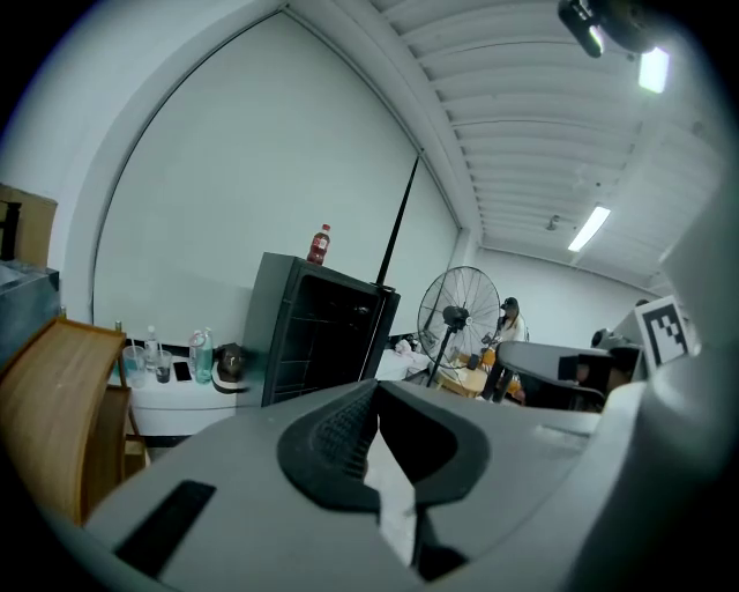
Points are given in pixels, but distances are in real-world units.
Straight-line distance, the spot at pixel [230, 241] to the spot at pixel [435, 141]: 2032 mm.
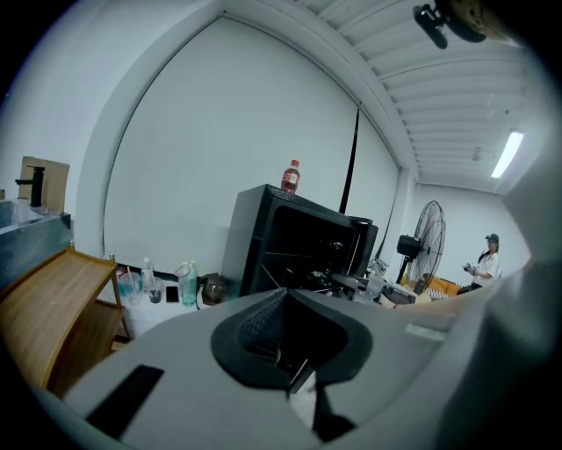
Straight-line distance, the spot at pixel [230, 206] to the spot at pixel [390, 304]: 800 mm.
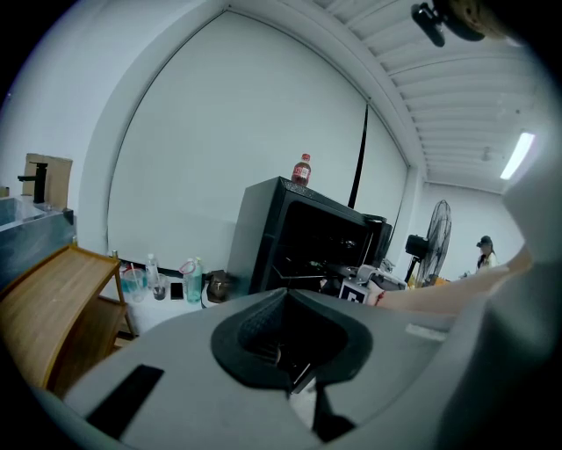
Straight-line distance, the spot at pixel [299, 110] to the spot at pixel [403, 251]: 2676 mm.
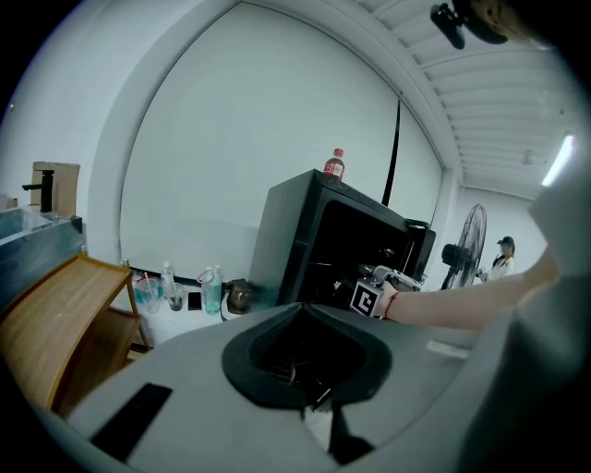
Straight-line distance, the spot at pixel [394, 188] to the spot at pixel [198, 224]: 1533 mm.
